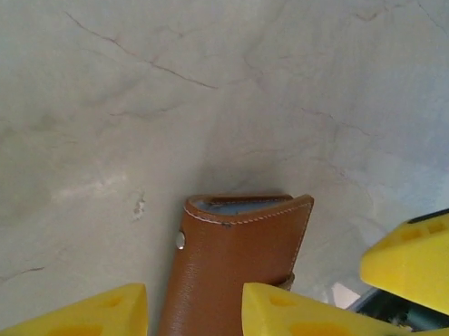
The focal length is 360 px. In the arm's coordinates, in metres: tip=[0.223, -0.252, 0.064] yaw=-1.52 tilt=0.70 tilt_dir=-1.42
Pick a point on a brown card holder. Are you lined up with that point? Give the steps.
Brown card holder: at (224, 302)
Going straight down, the gripper lands at: (108, 227)
Error right in the picture ~ 0.039 m
Error up in the picture ~ -0.041 m
Picture right, in the arm's axes = (cos(yaw), sin(yaw)) = (cos(-1.52), sin(-1.52)) = (0.051, -0.999)
Picture up, in the arm's axes = (-sin(yaw), cos(yaw)) = (0.999, 0.051)
Move = error right * picture right + error up * picture up = 0.039 * (0.051, -0.999) + (-0.041) * (0.999, 0.051) = (-0.039, -0.041) m
New position = tip + move = (0.223, -0.252) + (-0.039, -0.041) = (0.184, -0.293) m
Distance to move = sqrt((-0.039)**2 + (-0.041)**2) = 0.057 m
Lined up (within 0.02 m)? 0.057 >= 0.02, so no
